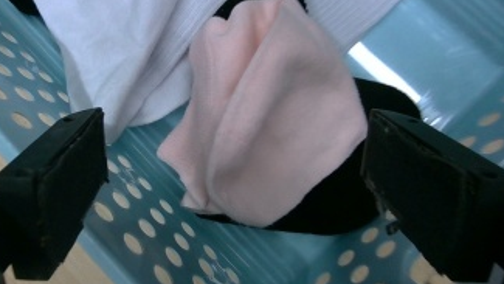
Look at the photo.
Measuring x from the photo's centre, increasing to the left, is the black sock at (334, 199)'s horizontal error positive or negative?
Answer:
Negative
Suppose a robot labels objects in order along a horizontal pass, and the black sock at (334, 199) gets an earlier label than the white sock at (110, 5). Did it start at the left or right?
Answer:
Right
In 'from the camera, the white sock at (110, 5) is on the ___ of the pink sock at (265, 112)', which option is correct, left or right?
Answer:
Left
